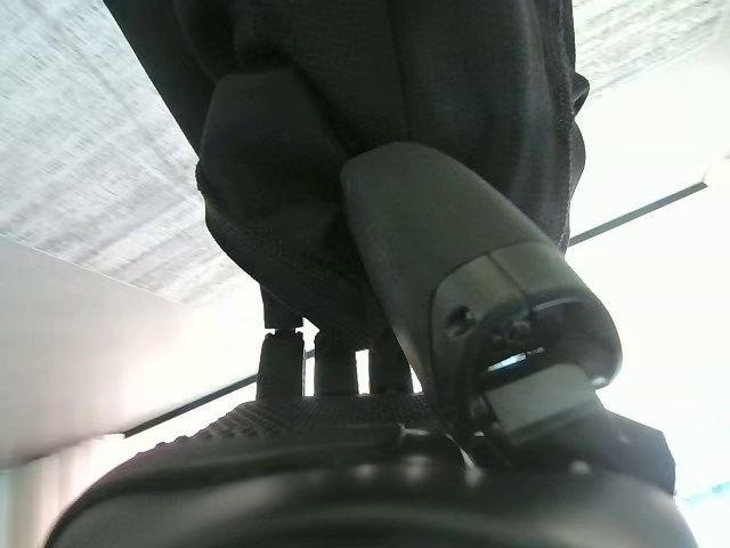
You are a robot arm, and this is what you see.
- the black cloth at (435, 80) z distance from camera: 83 mm.
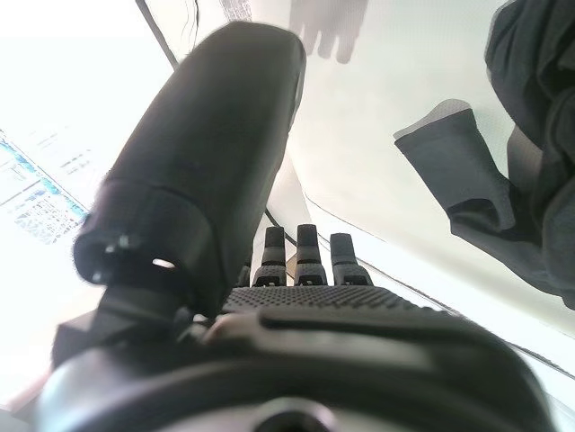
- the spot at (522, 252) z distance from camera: 284 mm.
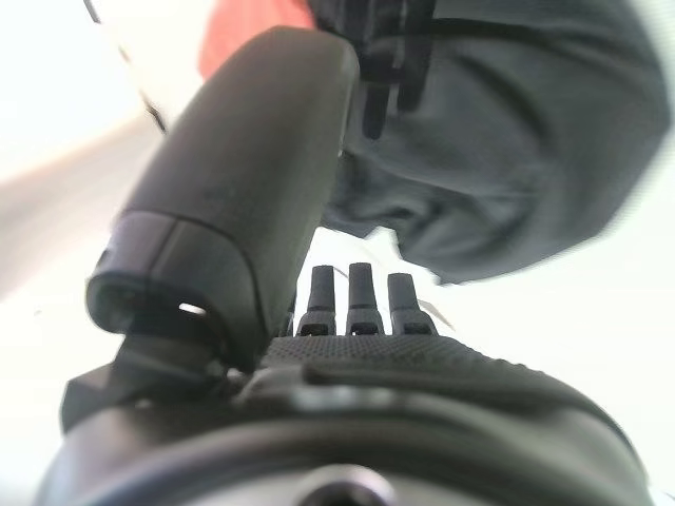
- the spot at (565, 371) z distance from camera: 419 mm.
